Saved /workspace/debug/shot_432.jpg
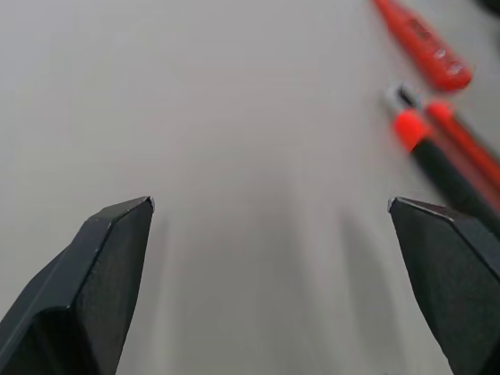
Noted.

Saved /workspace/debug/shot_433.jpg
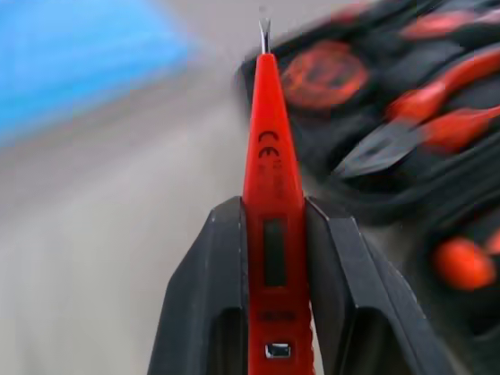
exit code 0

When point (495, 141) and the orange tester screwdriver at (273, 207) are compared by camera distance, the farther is point (495, 141).
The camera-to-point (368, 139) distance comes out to 17.0 cm.
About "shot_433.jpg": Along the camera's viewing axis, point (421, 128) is 17.1 cm out.
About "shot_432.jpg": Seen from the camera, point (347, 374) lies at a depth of 11.4 cm.
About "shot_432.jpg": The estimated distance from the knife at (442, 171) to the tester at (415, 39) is 8.9 cm.
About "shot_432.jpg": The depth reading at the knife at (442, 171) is 15.4 cm.
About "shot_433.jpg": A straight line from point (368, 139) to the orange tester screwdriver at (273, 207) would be 10.1 cm long.
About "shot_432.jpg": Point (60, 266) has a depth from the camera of 6.4 cm.
